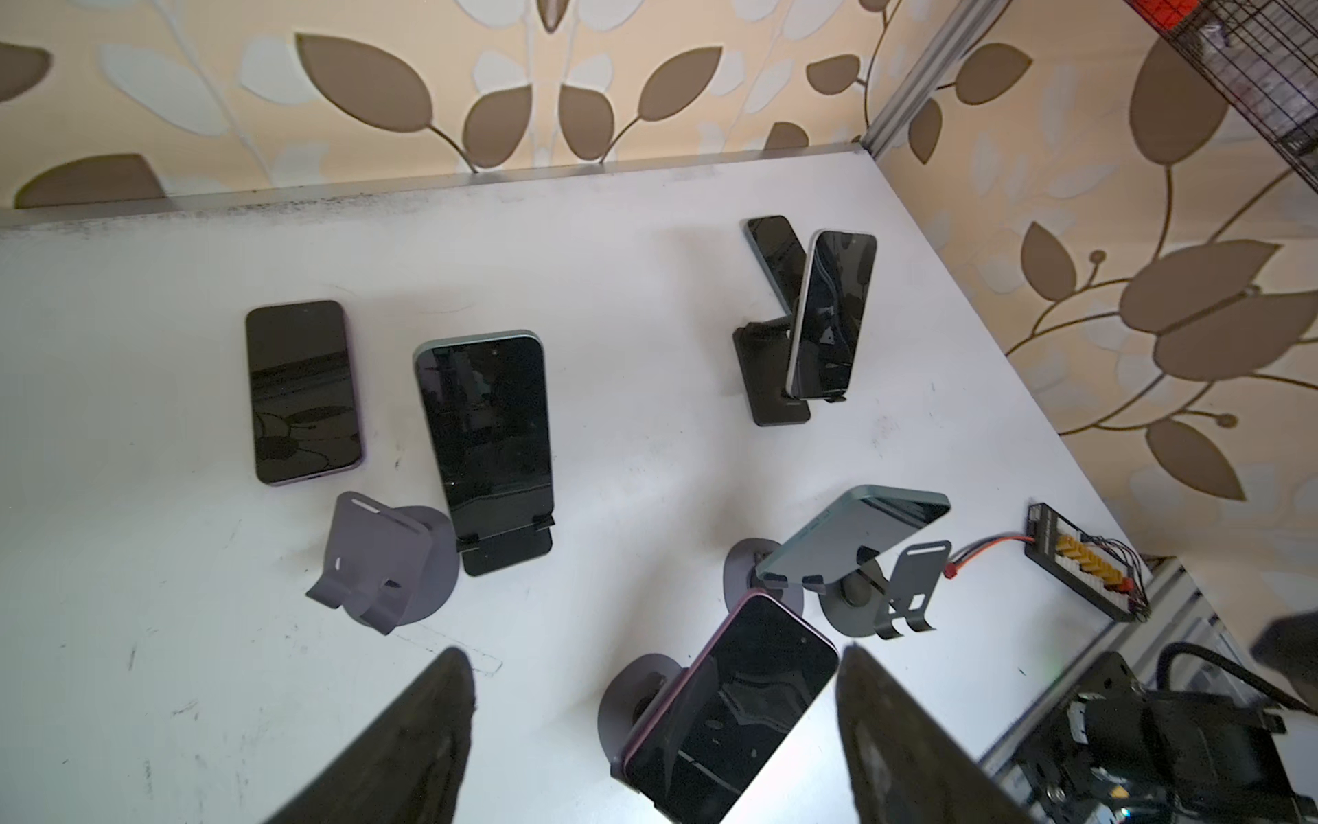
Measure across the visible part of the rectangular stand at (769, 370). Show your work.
Actual size: about 11.2 cm
Endpoints: (760, 323), (781, 424)
Size in the image = sqrt((781 - 760)^2 + (424 - 323)^2) = 103 px
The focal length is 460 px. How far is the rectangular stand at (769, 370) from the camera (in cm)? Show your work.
Distance from the camera = focal length * actual size / size in the image = 460 * 11.2 / 103 = 50.0 cm
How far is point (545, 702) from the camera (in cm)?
34.6
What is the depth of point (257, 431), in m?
0.354
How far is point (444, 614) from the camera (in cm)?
34.8
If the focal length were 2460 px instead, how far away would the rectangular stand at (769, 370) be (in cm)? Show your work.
Distance from the camera = focal length * actual size / size in the image = 2460 * 11.2 / 103 = 267.5 cm
